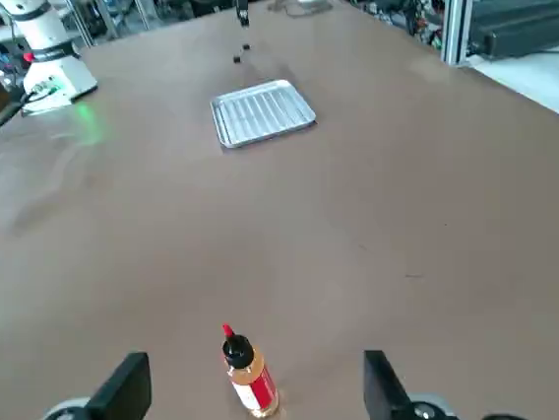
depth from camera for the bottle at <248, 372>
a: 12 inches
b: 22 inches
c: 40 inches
a
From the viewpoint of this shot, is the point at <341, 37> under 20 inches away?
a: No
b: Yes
a
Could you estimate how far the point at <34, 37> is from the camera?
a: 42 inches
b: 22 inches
a
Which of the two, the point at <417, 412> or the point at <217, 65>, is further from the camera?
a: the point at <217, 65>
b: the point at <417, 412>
a
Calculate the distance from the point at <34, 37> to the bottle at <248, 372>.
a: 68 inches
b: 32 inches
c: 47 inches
c
